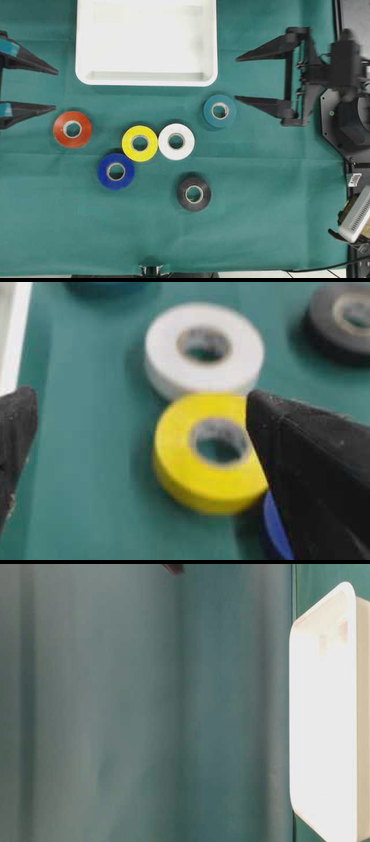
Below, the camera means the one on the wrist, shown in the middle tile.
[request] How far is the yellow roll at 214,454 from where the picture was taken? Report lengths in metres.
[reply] About 0.406m.
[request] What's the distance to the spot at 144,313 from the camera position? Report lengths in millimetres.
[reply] About 472mm.
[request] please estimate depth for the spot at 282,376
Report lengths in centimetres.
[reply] About 45.3cm.
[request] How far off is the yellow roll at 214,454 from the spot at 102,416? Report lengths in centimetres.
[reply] About 7.2cm.
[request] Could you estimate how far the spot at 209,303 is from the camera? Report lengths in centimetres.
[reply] About 48.6cm.
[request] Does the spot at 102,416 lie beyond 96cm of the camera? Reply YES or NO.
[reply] NO.
